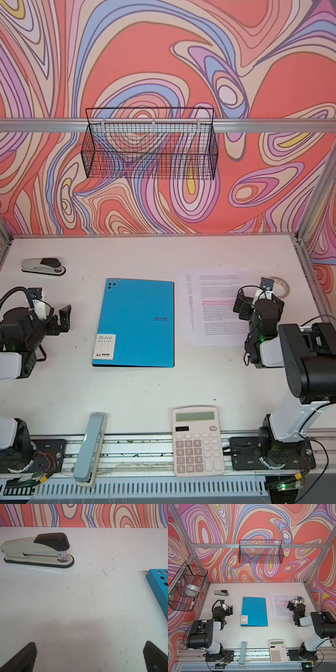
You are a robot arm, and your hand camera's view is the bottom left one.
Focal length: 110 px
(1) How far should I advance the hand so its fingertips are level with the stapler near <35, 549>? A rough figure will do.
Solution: 17 cm
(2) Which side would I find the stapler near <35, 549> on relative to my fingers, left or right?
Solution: Left
